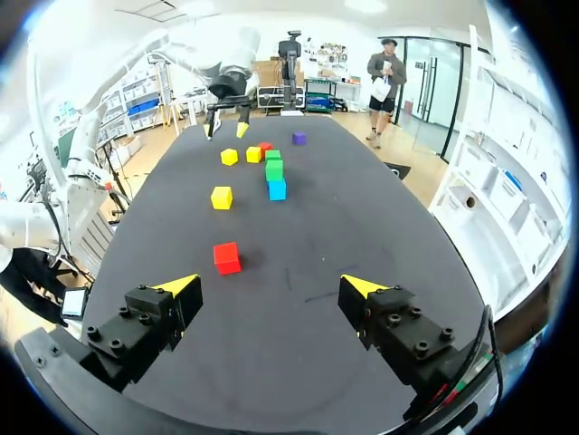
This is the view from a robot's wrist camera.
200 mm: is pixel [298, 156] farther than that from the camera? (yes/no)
yes
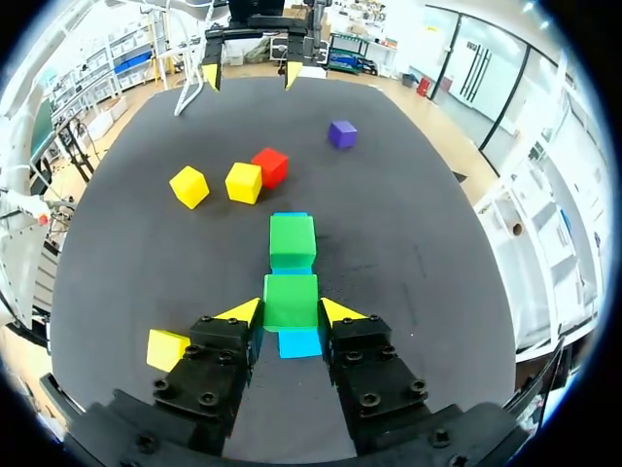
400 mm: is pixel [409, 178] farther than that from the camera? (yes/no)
no
